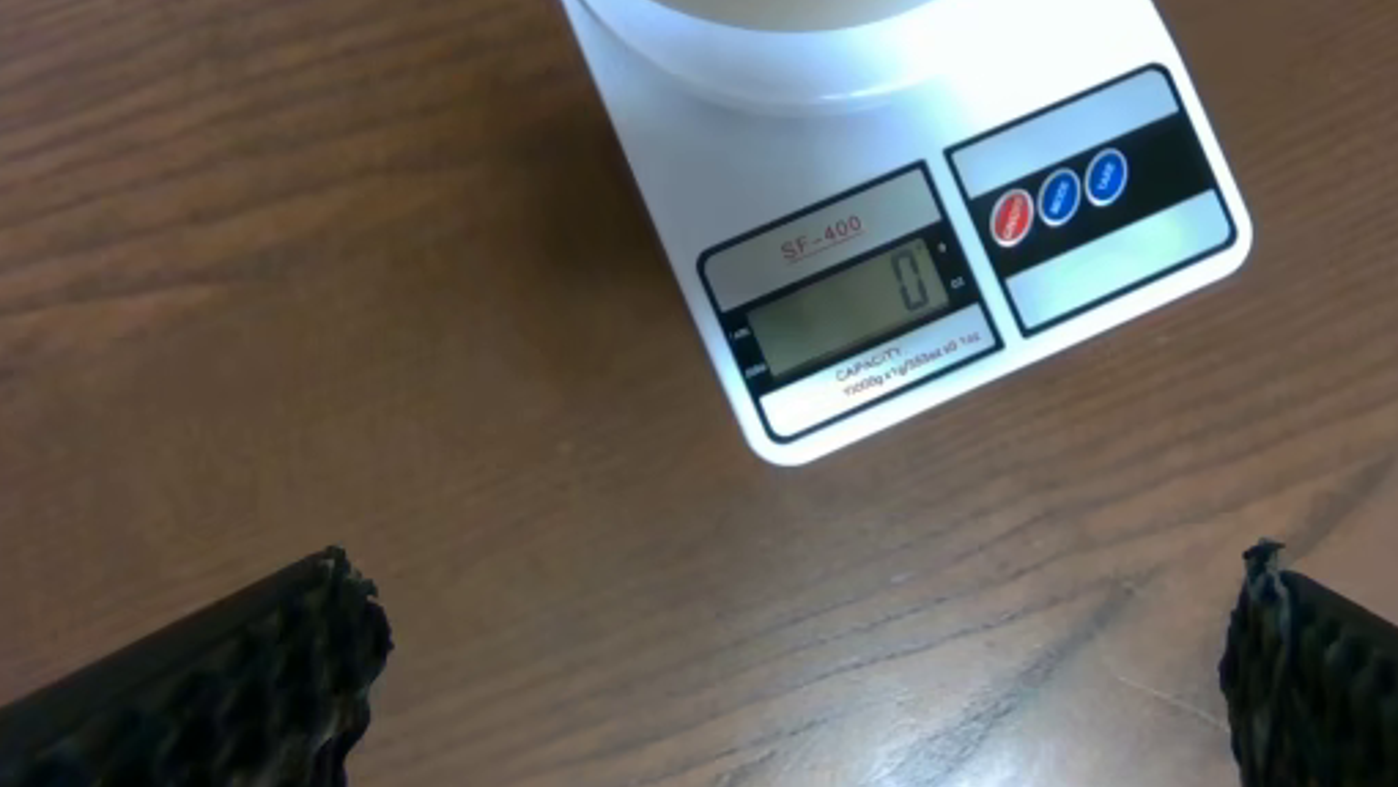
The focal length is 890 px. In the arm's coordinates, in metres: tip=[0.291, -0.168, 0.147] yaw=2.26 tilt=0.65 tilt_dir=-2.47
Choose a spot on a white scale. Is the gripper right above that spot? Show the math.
White scale: pixel (941, 185)
Going straight down, the gripper lands at: (797, 531)
Error right in the image ≈ 0.037 m
Error up in the image ≈ 0.092 m
Image right, in the arm's axes = (cos(yaw), sin(yaw)) = (cos(2.26), sin(2.26)) = (-0.636, 0.772)
Image up, in the arm's axes = (-sin(yaw), cos(yaw)) = (-0.772, -0.636)
Move = error right · image right + error up · image up = 0.037 · (-0.636, 0.772) + 0.092 · (-0.772, -0.636) = (-0.095, -0.030) m
New position = tip + move = (0.291, -0.168) + (-0.095, -0.030) = (0.196, -0.198) m
Length of the move = √((-0.095)² + (-0.030)²) = 0.100 m
Lined up (within 0.02 m)? 0.100 ≥ 0.02, so no
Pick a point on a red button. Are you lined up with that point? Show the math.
Red button: pixel (1012, 212)
Going straight down, the gripper lands at: (797, 531)
Error right in the image ≈ 0.057 m
Error up in the image ≈ 0.086 m
Image right, in the arm's axes = (cos(yaw), sin(yaw)) = (cos(2.26), sin(2.26)) = (-0.636, 0.772)
Image up, in the arm's axes = (-sin(yaw), cos(yaw)) = (-0.772, -0.636)
Move = error right · image right + error up · image up = 0.057 · (-0.636, 0.772) + 0.086 · (-0.772, -0.636) = (-0.103, -0.011) m
New position = tip + move = (0.291, -0.168) + (-0.103, -0.011) = (0.188, -0.179) m
Length of the move = √((-0.103)² + (-0.011)²) = 0.104 m
Lined up (within 0.02 m)? 0.104 ≥ 0.02, so no
